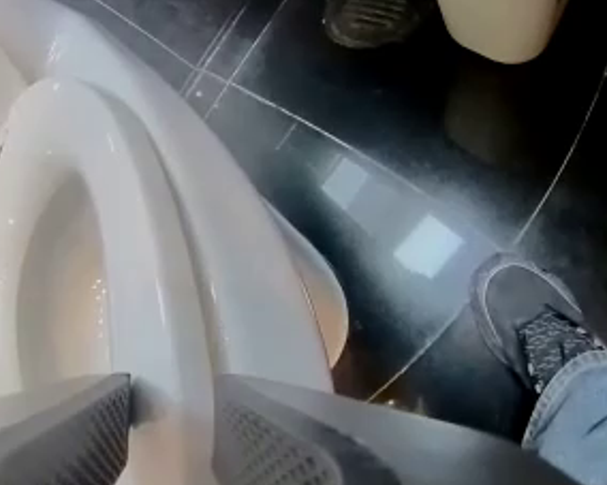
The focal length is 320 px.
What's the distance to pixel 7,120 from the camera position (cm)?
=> approx. 23.9 cm
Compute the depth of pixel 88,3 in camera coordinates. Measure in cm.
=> approx. 40.7 cm
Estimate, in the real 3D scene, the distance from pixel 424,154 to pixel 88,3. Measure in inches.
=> approx. 25.0 in
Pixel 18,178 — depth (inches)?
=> approx. 9.0 in
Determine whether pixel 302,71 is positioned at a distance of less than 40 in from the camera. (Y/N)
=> Y
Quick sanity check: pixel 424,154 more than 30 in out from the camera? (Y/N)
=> N
